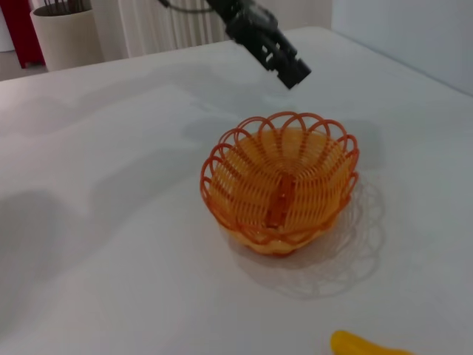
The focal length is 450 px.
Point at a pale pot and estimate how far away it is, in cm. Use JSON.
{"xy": [67, 33], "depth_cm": 165.9}
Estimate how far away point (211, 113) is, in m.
0.563
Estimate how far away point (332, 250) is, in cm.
34.3
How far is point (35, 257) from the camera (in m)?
0.361
